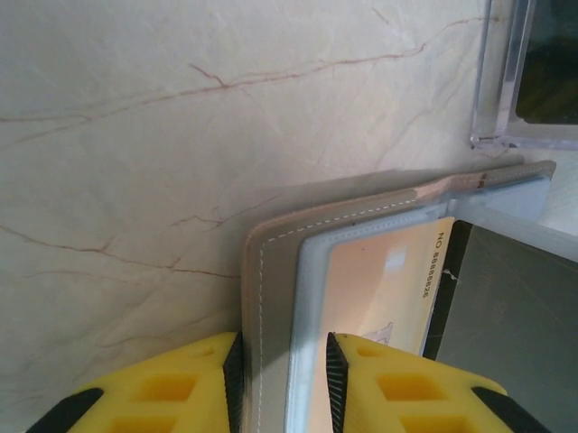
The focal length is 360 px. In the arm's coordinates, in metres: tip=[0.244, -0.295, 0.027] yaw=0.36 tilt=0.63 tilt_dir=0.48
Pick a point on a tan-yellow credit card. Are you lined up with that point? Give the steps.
Tan-yellow credit card: at (382, 280)
Spot straight below the gripper: (286, 351)
Error right in the image ≈ 0.032 m
Error up in the image ≈ 0.011 m
Image right, in the arm's axes = (cos(yaw), sin(yaw)) = (cos(0.36), sin(0.36)) = (0.936, 0.352)
Image up, in the arm's axes = (-sin(yaw), cos(yaw)) = (-0.352, 0.936)
Move = error right × image right + error up × image up = 0.032 × (0.936, 0.352) + 0.011 × (-0.352, 0.936) = (0.026, 0.022) m
Target = tip + move = (0.244, -0.295) + (0.026, 0.022) = (0.270, -0.273) m
Distance to move = √(0.026² + 0.022²) = 0.034 m
Lined up (within 0.02 m)? 0.034 ≥ 0.02, so no
